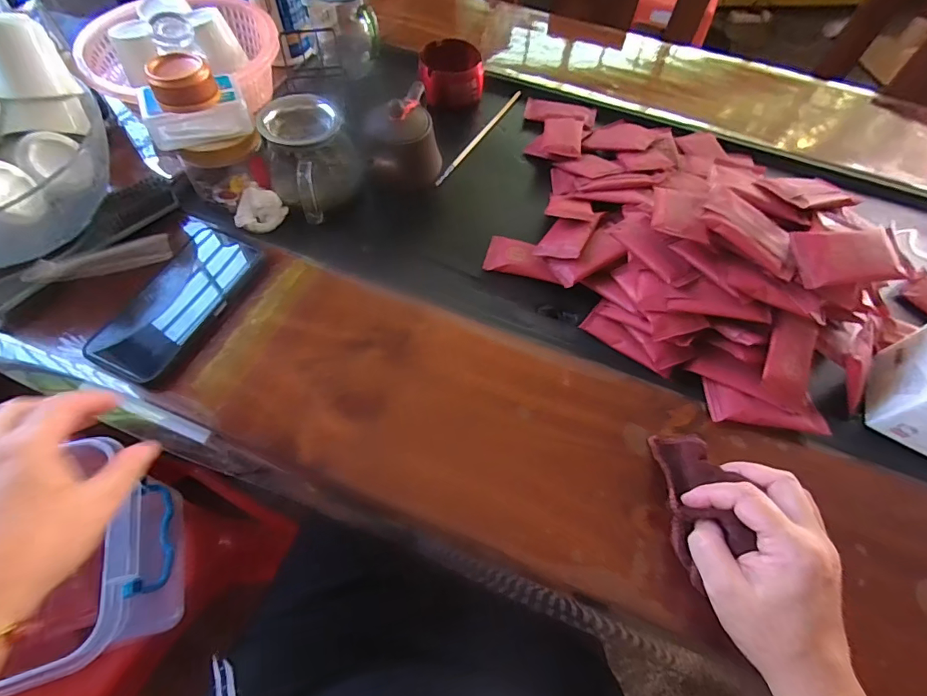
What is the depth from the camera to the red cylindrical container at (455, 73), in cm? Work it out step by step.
Opposite edges: (451, 38), (451, 109)
Physical size parallel to the image plane ≈ 9.6 cm
Size in pixels = 109 − 38 = 71 px
Focal length ≈ 450 px
Distance from the camera = focal length × physical size / size in pixels = 450 × 9.6 / 71 = 60.8 cm
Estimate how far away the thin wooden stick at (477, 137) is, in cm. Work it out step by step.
Opposite edges: (521, 91), (435, 185)
Physical size parallel to the image plane ≈ 16.3 cm
Size in pixels = √((521 − 435)² + (185 − 91)²) = 127 px
Distance from the camera = focal length × physical size / size in pixels = 450 × 16.3 / 127 = 57.8 cm
